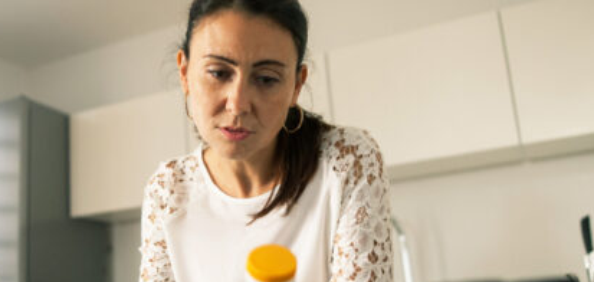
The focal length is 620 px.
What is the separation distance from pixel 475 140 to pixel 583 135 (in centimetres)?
36

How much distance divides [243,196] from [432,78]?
1.54 meters

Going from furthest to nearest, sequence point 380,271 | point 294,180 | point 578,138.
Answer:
point 578,138 > point 294,180 > point 380,271

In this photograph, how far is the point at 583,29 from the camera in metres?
2.40

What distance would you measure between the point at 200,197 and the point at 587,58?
174 cm

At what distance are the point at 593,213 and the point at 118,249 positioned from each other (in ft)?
7.52

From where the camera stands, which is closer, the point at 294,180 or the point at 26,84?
the point at 294,180

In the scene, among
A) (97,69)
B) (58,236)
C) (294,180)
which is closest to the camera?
(294,180)

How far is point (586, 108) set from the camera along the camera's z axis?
234 centimetres

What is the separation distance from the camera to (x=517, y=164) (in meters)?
2.68

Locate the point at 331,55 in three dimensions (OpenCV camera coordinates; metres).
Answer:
(0.14, -0.37, 2.76)

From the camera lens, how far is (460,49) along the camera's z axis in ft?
8.28

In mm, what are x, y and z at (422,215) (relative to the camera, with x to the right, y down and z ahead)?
(540, 326, 2779)

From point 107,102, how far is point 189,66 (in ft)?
8.94

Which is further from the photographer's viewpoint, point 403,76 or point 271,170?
point 403,76

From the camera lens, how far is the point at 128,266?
3285mm

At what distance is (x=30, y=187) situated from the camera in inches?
112

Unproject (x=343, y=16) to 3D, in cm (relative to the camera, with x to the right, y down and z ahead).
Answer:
(23, -63, 322)

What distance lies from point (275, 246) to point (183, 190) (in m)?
0.69

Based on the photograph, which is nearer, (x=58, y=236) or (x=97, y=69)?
(x=58, y=236)

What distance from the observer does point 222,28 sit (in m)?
1.03

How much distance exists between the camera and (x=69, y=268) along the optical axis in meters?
3.03

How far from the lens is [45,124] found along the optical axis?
3.04 meters
